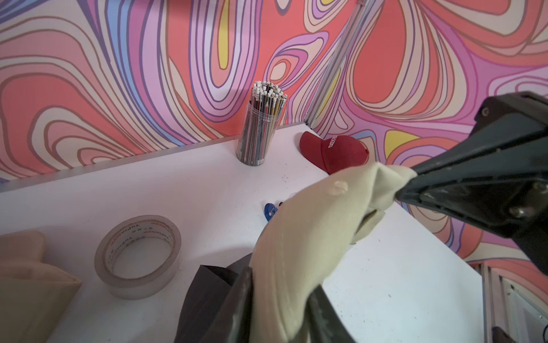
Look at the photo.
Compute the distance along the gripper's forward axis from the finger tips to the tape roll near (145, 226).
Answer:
164mm
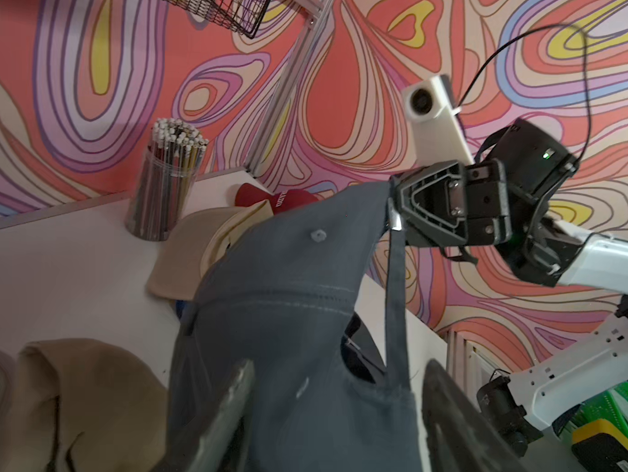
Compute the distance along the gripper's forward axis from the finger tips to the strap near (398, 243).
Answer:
115mm
